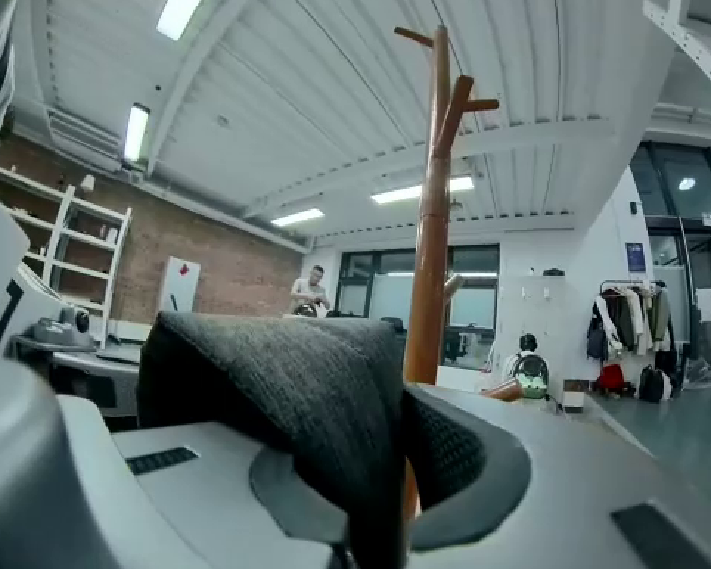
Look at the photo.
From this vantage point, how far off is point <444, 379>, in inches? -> The camera is 135.1 inches from point <444, 379>.
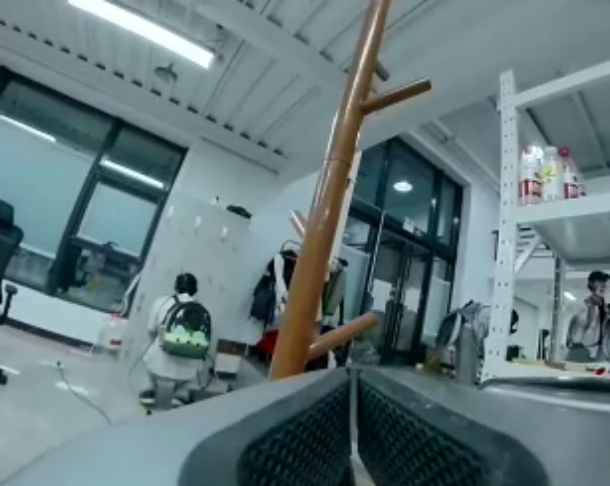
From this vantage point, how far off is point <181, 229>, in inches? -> The camera is 117.3 inches from point <181, 229>.
